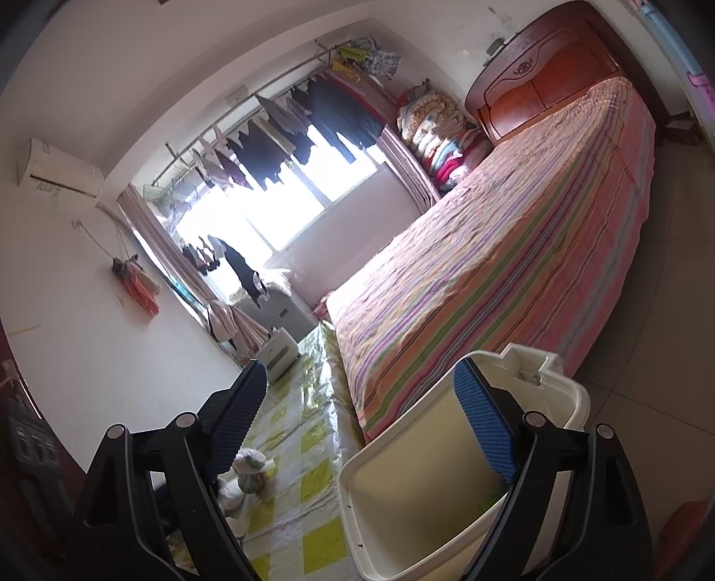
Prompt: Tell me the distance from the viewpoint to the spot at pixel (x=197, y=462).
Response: approx. 0.056 m

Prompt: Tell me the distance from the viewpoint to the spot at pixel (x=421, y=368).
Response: approx. 0.417 m

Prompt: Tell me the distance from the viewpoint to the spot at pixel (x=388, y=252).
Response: approx. 1.483 m

